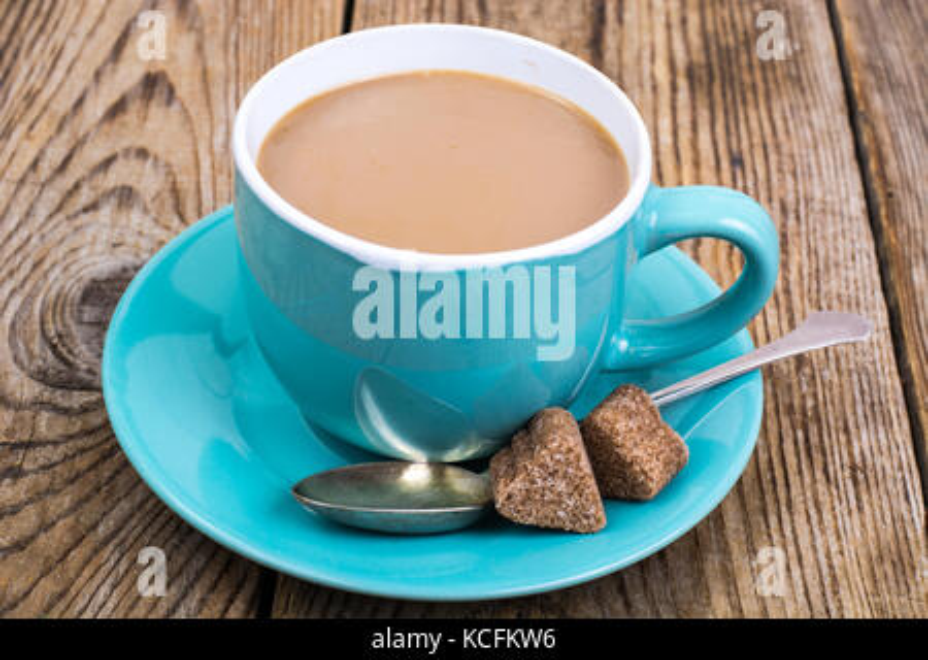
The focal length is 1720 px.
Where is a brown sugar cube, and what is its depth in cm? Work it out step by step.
Pixel: (547, 477)
Edge pixels: (528, 423), (572, 531)
Span in the image = sqrt((572 - 528)^2 + (531 - 423)^2) = 117 px
True span ≈ 2.5 cm
Distance from the camera = focal length * true span / span in the image = 1720 * 2.5 / 117 = 36.8 cm
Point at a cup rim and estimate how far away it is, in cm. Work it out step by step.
Pixel: (440, 258)
Edge pixels: (234, 155), (646, 184)
Span in the image = sqrt((646 - 234)^2 + (184 - 155)^2) = 413 px
True span ≈ 8.8 cm
Distance from the camera = focal length * true span / span in the image = 1720 * 8.8 / 413 = 36.6 cm
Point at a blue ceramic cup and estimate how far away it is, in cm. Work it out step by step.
Pixel: (469, 306)
Edge pixels: (242, 273), (774, 269)
Span in the image = sqrt((774 - 242)^2 + (273 - 269)^2) = 532 px
True span ≈ 11.9 cm
Distance from the camera = focal length * true span / span in the image = 1720 * 11.9 / 532 = 38.5 cm
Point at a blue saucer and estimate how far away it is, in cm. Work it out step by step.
Pixel: (264, 438)
Edge pixels: (104, 394), (728, 487)
Span in the image = sqrt((728 - 104)^2 + (487 - 394)^2) = 631 px
True span ≈ 14.6 cm
Distance from the camera = focal length * true span / span in the image = 1720 * 14.6 / 631 = 39.8 cm
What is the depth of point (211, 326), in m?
0.431
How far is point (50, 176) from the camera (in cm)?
49.6
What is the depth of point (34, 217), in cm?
48.2
